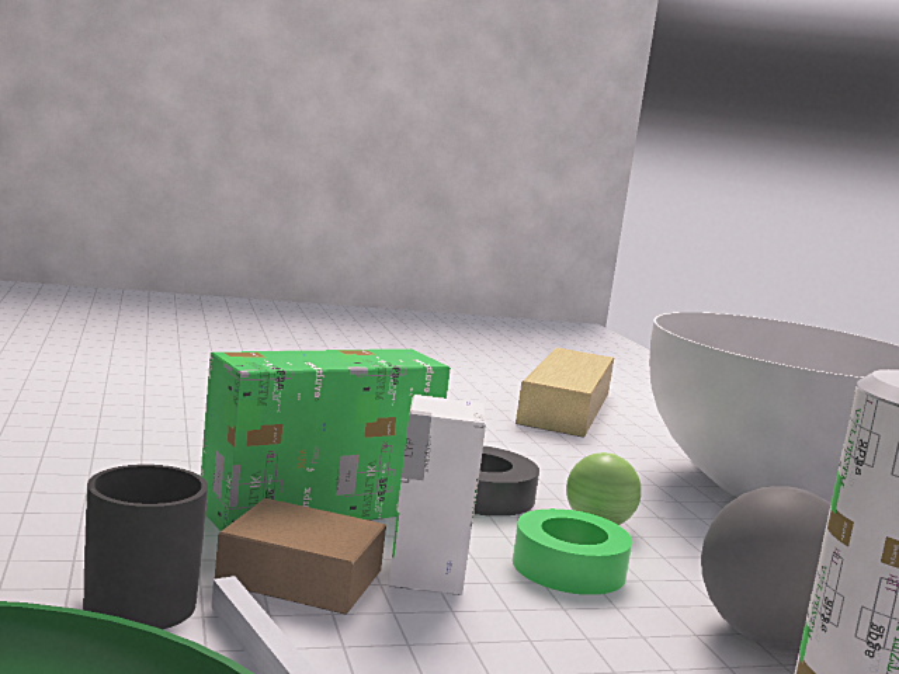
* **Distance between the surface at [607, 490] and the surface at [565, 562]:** 7 cm
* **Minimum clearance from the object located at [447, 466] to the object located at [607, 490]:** 8 cm
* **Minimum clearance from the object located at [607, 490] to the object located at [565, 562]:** 2 cm
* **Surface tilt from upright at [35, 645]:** 52 deg
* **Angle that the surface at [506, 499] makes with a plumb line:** 0 deg
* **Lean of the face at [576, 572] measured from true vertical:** 0 deg
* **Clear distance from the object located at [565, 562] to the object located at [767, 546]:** 4 cm
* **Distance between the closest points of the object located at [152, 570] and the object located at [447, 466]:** 8 cm
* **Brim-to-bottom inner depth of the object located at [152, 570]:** 5 cm
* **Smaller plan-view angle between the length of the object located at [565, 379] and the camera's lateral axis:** 74 deg
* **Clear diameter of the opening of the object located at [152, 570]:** 4 cm
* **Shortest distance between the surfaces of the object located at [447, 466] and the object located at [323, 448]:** 4 cm
